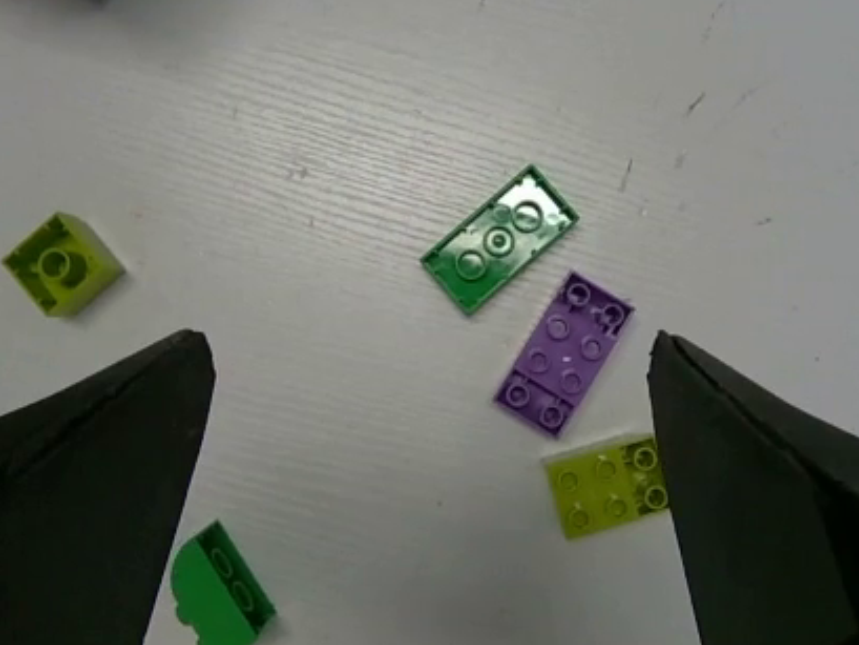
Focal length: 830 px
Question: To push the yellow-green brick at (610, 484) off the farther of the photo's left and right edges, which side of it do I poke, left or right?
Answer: right

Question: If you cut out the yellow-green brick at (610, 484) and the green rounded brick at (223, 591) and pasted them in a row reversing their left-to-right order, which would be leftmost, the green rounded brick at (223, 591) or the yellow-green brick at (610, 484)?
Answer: the yellow-green brick

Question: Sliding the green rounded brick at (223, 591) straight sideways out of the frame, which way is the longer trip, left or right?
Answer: right

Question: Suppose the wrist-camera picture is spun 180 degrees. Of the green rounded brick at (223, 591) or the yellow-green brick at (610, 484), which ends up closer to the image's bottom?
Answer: the yellow-green brick

